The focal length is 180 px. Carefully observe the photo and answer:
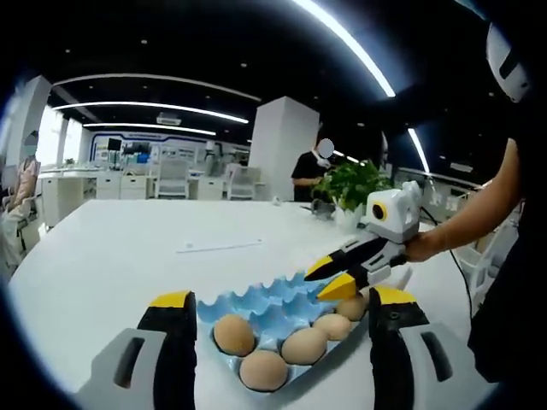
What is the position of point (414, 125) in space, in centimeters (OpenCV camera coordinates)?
(294.4, -177.9, 284.8)

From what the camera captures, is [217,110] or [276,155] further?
[217,110]

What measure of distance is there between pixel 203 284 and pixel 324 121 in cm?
432.5

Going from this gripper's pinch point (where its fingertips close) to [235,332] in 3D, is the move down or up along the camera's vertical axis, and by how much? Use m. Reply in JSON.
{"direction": "down", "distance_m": 0.068}

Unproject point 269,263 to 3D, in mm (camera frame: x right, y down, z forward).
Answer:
(-21, 123, 388)

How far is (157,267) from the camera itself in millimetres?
273

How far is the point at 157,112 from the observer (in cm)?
435.1

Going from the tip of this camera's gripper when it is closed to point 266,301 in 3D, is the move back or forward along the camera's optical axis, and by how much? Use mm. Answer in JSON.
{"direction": "forward", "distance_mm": 92}

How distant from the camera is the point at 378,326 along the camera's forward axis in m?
0.066

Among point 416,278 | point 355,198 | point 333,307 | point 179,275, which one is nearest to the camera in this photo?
point 333,307

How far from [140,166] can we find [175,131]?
4459 mm

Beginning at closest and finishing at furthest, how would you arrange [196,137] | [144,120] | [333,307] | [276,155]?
[333,307], [276,155], [144,120], [196,137]

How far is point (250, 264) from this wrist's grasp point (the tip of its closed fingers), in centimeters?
26.1

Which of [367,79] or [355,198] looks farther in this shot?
[367,79]

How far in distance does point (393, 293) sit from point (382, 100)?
3.646 metres

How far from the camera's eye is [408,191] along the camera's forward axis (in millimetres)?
194

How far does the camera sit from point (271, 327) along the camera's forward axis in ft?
0.590

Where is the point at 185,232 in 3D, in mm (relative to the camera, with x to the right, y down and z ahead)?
(-265, 72, 466)

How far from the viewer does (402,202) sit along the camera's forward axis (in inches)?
7.72

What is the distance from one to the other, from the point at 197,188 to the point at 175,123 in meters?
4.417

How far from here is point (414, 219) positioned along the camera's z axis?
193 millimetres

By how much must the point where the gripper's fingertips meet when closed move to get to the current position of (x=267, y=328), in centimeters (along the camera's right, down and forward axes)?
(-1.1, 9.0, 5.3)

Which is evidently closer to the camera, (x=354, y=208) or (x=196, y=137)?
(x=354, y=208)

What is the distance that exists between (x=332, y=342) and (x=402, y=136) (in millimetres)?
4924

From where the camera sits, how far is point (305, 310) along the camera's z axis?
0.215 meters

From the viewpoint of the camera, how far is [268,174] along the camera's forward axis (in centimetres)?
341.5

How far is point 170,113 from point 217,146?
2136mm
